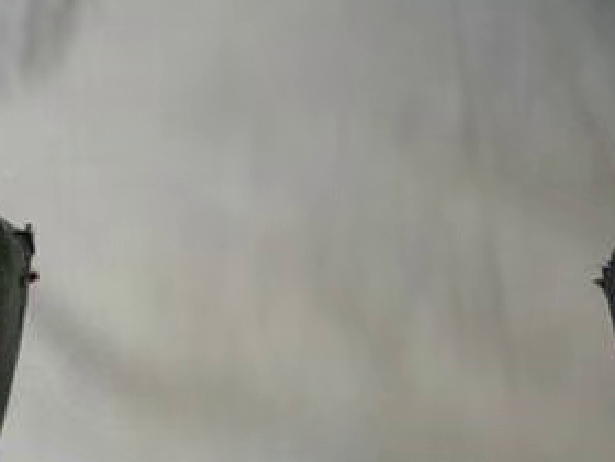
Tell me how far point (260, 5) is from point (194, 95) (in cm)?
5.9

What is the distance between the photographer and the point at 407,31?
0.279 metres

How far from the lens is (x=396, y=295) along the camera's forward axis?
18.7 cm

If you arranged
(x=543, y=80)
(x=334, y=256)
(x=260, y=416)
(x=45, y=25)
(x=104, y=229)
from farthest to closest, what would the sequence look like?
(x=45, y=25) > (x=543, y=80) > (x=104, y=229) > (x=334, y=256) > (x=260, y=416)

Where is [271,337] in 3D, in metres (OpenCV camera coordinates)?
(-0.008, 0.022, 0.183)

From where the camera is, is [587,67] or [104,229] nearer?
[104,229]

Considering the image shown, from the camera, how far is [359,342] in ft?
0.585

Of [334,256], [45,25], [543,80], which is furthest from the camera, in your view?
[45,25]

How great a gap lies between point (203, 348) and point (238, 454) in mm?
30

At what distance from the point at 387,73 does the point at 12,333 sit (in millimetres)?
178

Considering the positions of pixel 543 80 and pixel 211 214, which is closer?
pixel 211 214

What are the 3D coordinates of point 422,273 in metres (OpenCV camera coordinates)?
(0.024, 0.009, 0.192)

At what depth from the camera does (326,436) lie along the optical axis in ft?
0.527

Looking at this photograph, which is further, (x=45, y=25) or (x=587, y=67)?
(x=45, y=25)

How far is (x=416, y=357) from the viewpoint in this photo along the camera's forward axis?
17.3 centimetres

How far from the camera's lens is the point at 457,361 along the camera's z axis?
6.71 inches

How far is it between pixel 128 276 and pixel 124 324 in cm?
1.6

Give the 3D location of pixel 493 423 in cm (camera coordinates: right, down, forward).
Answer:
(3.2, 3.3, 15.6)

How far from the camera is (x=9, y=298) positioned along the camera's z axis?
0.316 ft

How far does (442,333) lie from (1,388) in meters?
0.101

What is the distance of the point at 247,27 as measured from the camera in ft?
0.972

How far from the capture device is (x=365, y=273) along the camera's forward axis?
0.194 m

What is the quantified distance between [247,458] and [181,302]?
4.7 centimetres
